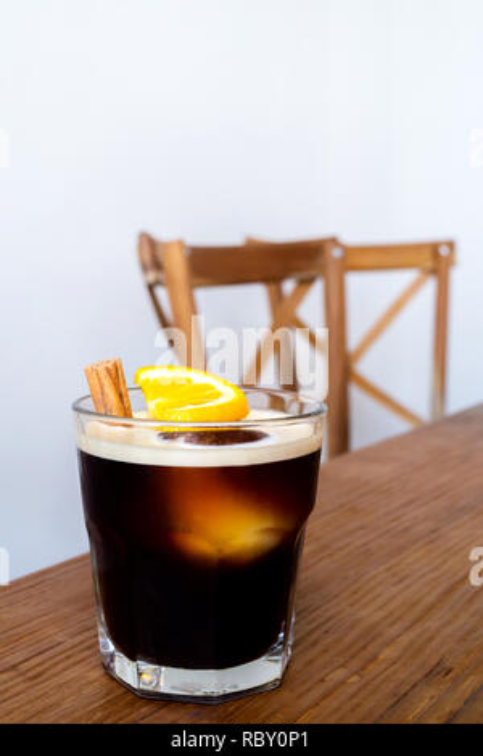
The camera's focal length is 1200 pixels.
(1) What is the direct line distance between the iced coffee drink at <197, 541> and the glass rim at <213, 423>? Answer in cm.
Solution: Best guess: 4.6 cm.
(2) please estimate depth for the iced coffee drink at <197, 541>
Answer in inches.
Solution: It's about 16.2 in away.
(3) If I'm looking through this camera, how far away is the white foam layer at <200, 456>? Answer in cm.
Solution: Somewhere near 40.4 cm.
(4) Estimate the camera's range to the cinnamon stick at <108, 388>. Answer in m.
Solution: About 0.425 m.
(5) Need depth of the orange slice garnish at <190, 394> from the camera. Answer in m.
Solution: Maybe 0.432 m.
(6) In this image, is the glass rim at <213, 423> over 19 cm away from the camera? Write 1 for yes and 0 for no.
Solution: 1
